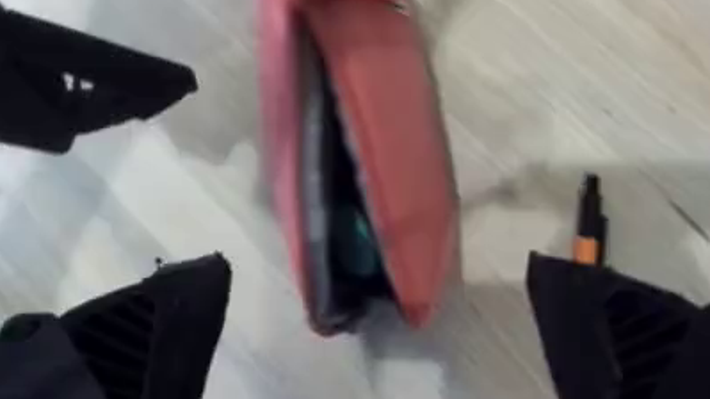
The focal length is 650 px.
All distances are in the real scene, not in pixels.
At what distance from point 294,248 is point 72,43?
0.415 ft

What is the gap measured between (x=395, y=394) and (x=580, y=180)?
0.160 m

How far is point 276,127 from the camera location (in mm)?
314

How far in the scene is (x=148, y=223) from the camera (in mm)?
416

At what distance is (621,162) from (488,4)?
0.366ft

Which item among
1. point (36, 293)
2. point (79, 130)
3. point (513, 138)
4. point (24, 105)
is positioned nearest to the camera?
point (24, 105)

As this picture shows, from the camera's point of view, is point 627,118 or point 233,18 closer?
point 627,118

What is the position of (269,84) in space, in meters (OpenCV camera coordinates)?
(-0.041, -0.055, 0.318)

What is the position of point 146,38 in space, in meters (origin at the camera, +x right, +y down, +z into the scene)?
(-0.130, -0.100, 0.415)

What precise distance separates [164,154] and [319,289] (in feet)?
0.550

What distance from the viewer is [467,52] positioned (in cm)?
36.1

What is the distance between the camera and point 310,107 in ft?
0.957

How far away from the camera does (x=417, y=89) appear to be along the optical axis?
312mm

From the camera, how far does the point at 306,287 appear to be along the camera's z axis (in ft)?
0.992

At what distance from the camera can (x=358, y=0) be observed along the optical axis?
29.6 cm

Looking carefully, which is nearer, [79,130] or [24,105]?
[24,105]

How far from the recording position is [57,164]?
434 mm

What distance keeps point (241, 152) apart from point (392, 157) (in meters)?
0.139

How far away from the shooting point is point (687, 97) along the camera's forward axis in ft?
1.084

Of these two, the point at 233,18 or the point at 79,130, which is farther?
the point at 233,18

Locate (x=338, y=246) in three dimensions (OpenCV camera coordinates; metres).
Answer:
(-0.007, 0.022, 0.305)

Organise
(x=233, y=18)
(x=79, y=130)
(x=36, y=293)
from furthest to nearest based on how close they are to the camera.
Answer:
(x=36, y=293), (x=233, y=18), (x=79, y=130)

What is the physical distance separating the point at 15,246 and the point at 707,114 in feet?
1.413
